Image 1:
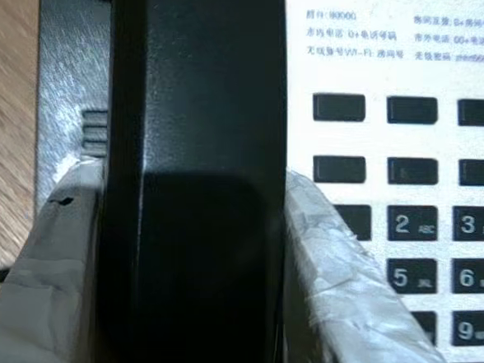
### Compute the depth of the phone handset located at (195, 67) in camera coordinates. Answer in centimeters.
11.5 centimeters from the camera.

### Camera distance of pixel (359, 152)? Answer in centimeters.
Somewhere near 15.5 centimeters.

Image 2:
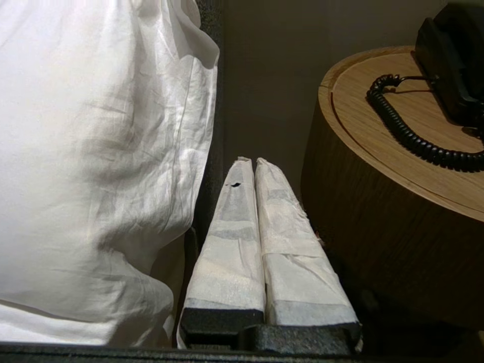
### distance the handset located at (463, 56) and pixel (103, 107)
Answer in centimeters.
They're about 41.7 centimeters apart.

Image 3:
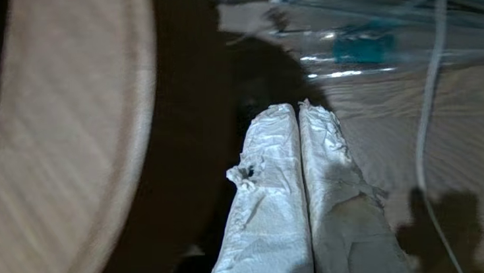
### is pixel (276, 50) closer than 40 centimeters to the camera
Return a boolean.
false

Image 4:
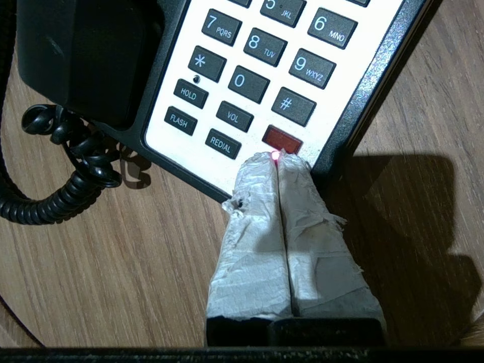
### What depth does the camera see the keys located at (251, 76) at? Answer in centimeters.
About 12.8 centimeters.

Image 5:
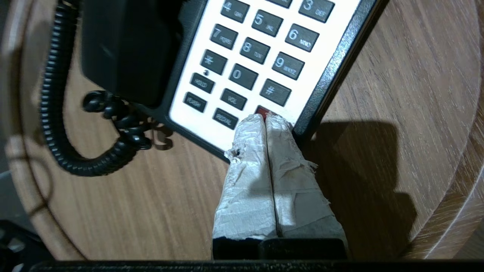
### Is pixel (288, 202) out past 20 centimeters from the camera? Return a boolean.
false

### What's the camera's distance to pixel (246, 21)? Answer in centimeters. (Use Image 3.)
About 85.4 centimeters.

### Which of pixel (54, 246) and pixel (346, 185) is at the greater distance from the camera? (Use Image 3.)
Pixel (54, 246) is deeper.

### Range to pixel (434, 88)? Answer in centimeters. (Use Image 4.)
About 14.2 centimeters.

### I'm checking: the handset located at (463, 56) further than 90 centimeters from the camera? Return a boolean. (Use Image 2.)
false

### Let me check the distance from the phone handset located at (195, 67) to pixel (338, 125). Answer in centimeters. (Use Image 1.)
Looks like 5.4 centimeters.

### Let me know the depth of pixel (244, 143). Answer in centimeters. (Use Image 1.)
Around 11.3 centimeters.

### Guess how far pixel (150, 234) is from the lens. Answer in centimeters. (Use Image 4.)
Pixel (150, 234) sits about 19.1 centimeters away.

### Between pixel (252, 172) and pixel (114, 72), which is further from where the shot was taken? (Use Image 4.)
Pixel (114, 72) is more distant.

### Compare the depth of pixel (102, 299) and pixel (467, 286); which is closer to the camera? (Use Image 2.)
That would be pixel (102, 299).

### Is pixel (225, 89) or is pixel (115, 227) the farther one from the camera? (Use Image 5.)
I'd go with pixel (115, 227).

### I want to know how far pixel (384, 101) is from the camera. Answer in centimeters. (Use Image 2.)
Its depth is about 39.3 centimeters.

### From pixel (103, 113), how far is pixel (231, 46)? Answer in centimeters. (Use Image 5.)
9.4 centimeters

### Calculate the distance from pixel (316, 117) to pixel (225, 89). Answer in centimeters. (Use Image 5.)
roughly 5.3 centimeters

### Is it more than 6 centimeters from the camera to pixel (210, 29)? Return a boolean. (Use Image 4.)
true

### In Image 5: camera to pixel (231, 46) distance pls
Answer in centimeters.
Somewhere near 13.6 centimeters.

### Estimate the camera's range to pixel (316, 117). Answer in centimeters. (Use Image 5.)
Around 13.0 centimeters.

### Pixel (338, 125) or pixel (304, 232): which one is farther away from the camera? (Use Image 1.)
Pixel (338, 125) is the farther one.

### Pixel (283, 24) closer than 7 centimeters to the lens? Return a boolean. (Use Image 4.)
false

